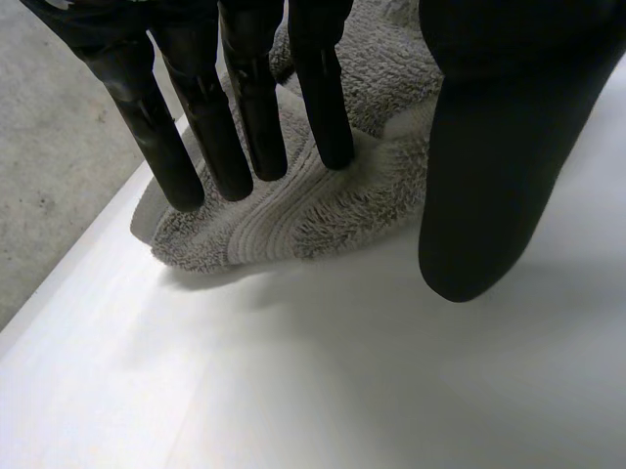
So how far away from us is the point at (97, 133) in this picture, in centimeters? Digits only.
71.2
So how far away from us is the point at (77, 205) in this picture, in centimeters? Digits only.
65.6
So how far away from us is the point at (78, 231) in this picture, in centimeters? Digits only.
64.8
